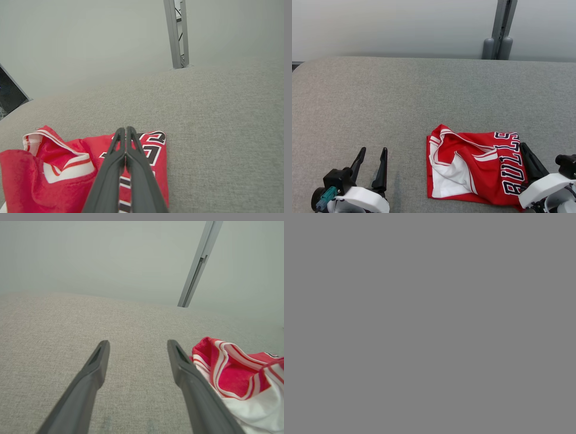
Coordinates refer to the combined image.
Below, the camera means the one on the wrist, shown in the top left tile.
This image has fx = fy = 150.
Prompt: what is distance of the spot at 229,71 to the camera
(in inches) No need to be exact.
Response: 12 inches.

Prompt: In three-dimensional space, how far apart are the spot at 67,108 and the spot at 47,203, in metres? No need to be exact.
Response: 0.29 metres.

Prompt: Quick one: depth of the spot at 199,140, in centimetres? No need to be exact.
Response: 18 centimetres.

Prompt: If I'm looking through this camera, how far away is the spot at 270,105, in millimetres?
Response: 205 millimetres.

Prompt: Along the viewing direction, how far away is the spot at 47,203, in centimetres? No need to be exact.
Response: 10 centimetres.

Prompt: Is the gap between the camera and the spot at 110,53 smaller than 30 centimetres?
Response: No.

